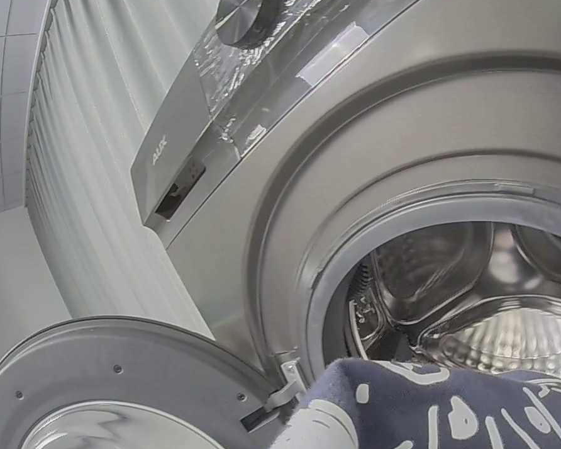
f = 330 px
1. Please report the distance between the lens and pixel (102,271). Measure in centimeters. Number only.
217
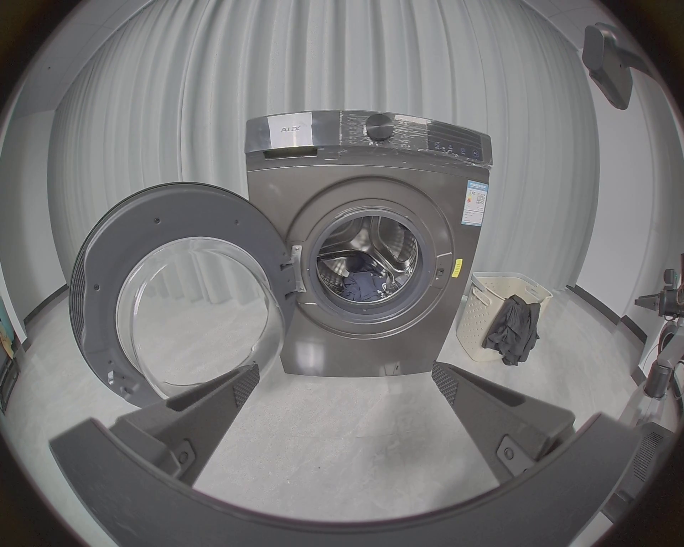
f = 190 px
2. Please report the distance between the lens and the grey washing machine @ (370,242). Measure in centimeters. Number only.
73
